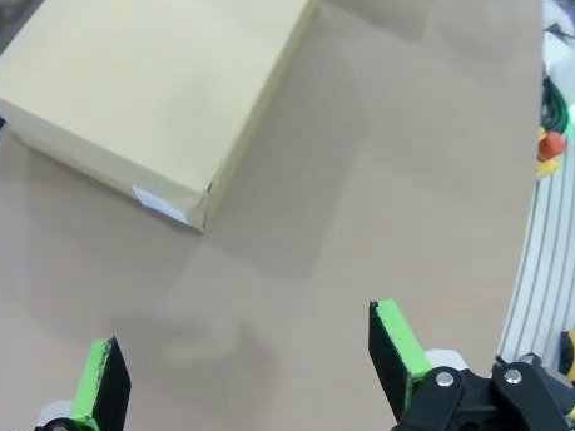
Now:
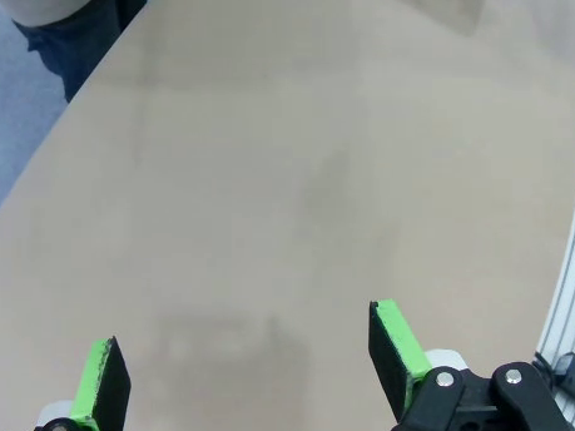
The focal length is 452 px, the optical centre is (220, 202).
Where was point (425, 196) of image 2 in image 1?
[374, 206]
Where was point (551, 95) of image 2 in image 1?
[502, 98]
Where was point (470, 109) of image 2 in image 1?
[418, 116]
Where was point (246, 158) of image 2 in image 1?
hidden
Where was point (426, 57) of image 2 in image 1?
[372, 64]
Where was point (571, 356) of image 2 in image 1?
[532, 356]
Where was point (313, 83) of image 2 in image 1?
hidden
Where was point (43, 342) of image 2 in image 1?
out of view
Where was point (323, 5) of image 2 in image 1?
hidden
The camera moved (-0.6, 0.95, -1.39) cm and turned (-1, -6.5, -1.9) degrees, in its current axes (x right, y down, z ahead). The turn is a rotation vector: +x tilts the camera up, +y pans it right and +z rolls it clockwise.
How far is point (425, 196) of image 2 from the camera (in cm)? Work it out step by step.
Match in image 1: (374, 206)
Lens distortion: too large to triangulate
Depth by eye ≈ 45.6 cm
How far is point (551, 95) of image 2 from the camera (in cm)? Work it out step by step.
Match in image 1: (502, 98)
Lens distortion: too large to triangulate
Depth by eye ≈ 49.3 cm
